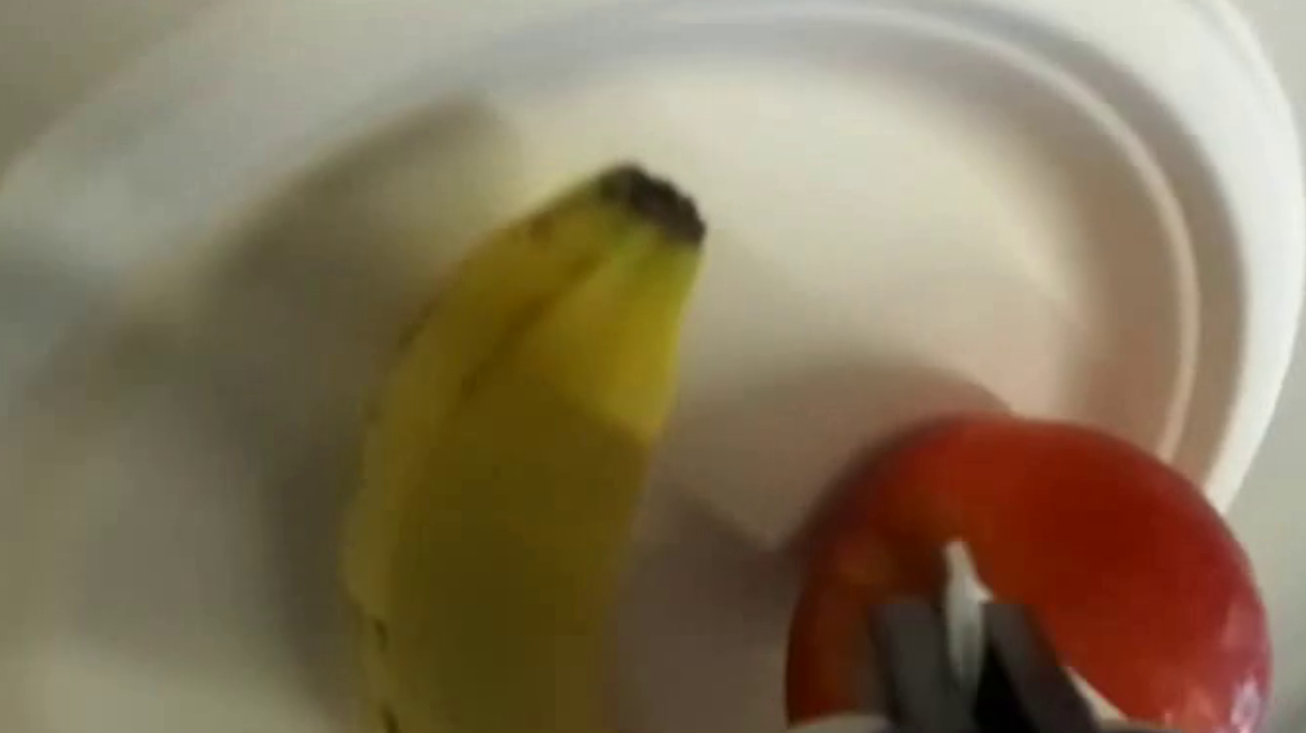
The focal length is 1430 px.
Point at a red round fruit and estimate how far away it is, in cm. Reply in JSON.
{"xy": [1101, 544], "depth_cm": 19.8}
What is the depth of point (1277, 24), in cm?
20.2
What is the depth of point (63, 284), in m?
0.150
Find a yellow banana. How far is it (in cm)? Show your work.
Position in the image: (528, 388)
Endpoints: (356, 494), (629, 532)
Span in pixels = sqrt((629 - 356)^2 + (532 - 494)^2) = 276 px
True span: about 3.2 cm
Depth = focal length * true span / span in pixels = 1430 * 3.2 / 276 = 16.6 cm
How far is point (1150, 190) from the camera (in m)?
0.198
